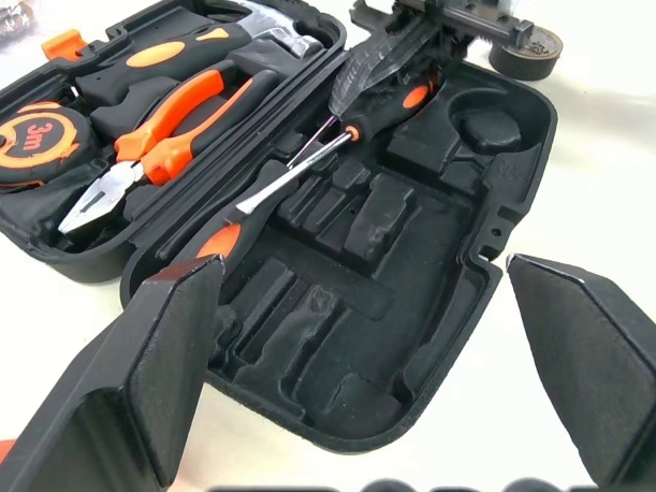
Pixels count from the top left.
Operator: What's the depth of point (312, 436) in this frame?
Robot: 151 mm
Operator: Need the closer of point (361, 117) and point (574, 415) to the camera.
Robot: point (574, 415)
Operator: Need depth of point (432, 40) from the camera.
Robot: 233 mm
